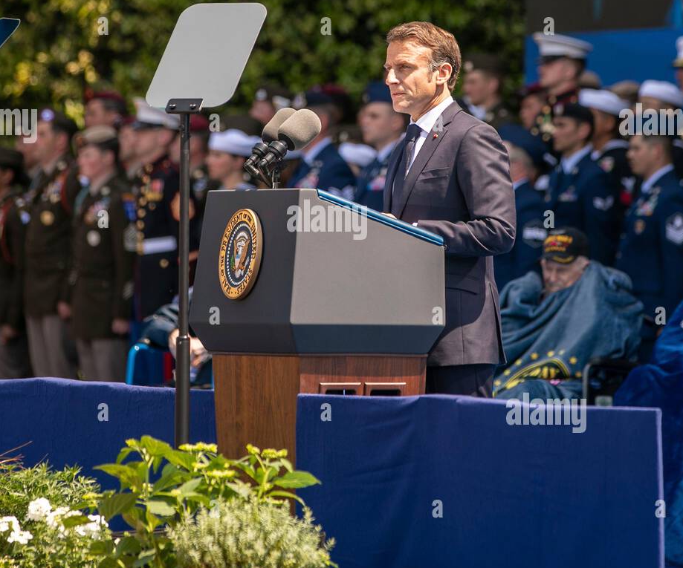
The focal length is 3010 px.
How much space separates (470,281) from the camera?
354 inches

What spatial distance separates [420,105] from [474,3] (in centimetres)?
1490

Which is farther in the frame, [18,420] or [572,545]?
[18,420]

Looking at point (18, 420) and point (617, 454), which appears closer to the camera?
point (617, 454)

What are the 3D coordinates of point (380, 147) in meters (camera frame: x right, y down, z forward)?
(0.23, -0.83, 18.20)

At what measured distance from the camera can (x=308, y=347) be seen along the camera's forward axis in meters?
8.31

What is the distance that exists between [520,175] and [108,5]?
9388 millimetres

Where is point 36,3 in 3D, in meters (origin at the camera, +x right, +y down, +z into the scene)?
(-2.65, -2.44, 26.17)

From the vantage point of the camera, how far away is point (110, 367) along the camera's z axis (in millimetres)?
19312

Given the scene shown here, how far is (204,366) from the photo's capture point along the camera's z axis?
1591 centimetres

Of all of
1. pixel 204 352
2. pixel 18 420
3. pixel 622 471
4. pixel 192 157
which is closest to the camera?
pixel 622 471

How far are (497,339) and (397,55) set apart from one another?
92 cm

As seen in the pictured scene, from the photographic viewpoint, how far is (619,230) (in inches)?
646

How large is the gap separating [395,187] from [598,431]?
5.08 ft

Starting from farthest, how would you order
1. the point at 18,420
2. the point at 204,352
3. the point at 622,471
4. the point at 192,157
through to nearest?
the point at 192,157 > the point at 204,352 > the point at 18,420 > the point at 622,471

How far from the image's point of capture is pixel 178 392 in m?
9.10

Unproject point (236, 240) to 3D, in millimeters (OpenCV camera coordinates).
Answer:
(-305, -127, 8756)

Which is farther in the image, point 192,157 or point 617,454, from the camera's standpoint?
point 192,157

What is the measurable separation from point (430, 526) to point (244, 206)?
3.55 feet

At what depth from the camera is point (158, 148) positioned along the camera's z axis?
1896 centimetres

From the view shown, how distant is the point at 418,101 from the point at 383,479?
3.70 ft

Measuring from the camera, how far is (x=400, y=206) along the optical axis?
9179 millimetres

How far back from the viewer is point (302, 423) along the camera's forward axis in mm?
8543
